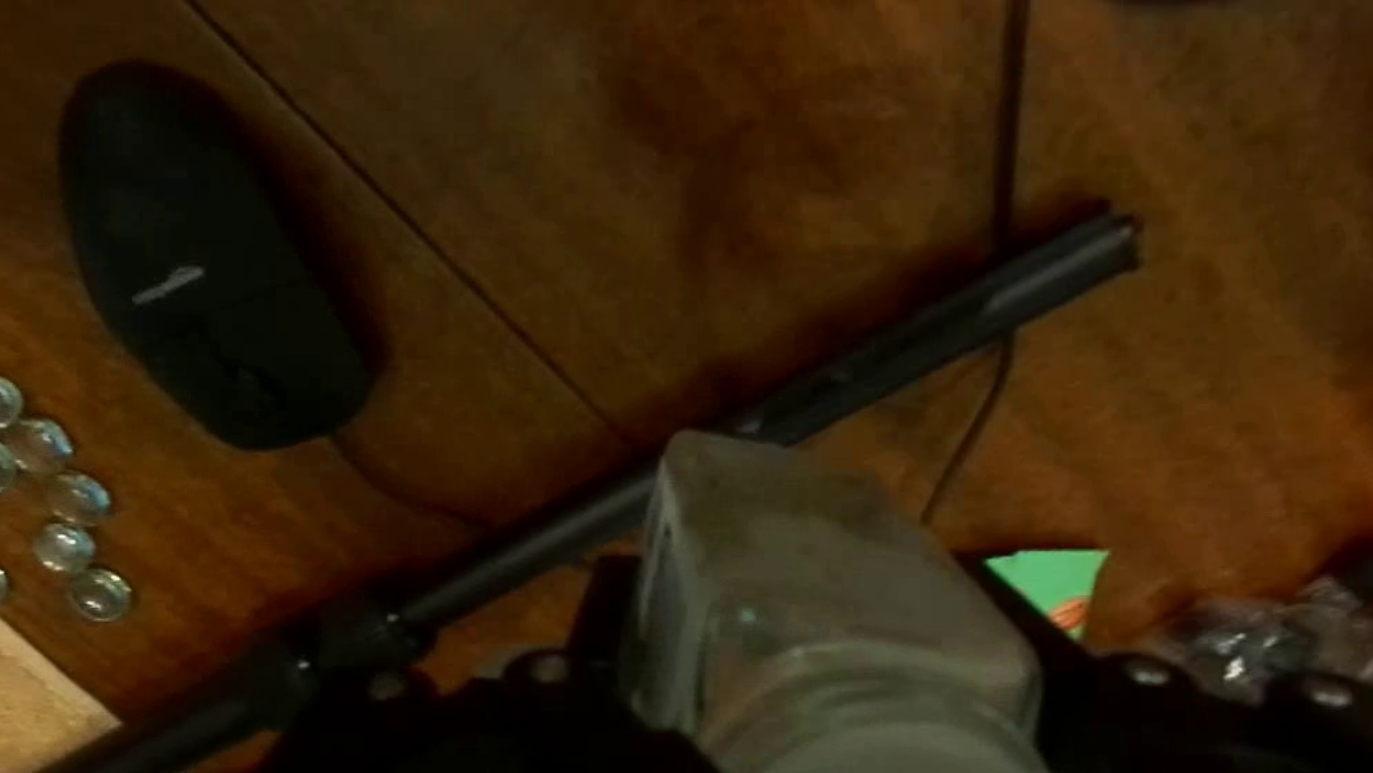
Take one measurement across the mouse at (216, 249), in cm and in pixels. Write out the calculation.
Actual size ≈ 5.9 cm
Edge pixels: (96, 311), (290, 213)
Size in pixels = √((290 - 96)² + (311 - 213)²) = 217 px
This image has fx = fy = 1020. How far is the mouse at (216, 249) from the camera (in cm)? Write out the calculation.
Depth = focal length · actual size / size in pixels = 1020 · 5.9 / 217 = 27.7 cm
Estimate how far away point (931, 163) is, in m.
0.26
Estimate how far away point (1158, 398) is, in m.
0.29
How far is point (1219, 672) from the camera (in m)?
0.32
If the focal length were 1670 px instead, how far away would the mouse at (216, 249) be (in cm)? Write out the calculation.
Depth = focal length · actual size / size in pixels = 1670 · 5.9 / 217 = 45.4 cm
